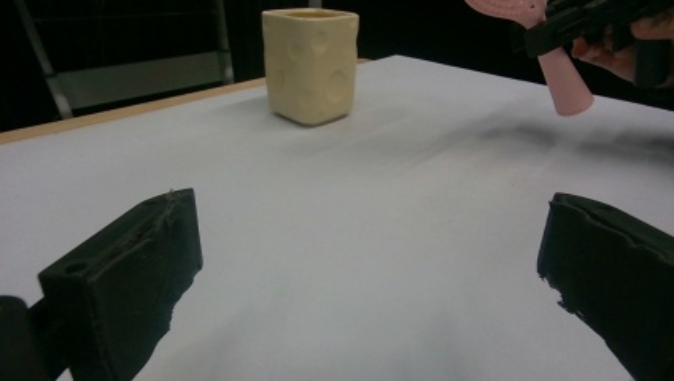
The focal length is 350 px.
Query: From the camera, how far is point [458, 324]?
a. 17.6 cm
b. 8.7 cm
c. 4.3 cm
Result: a
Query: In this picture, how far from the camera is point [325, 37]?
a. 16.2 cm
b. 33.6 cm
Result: b
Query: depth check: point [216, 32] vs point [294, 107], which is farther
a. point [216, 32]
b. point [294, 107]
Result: a
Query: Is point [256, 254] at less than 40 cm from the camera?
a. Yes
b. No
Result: a
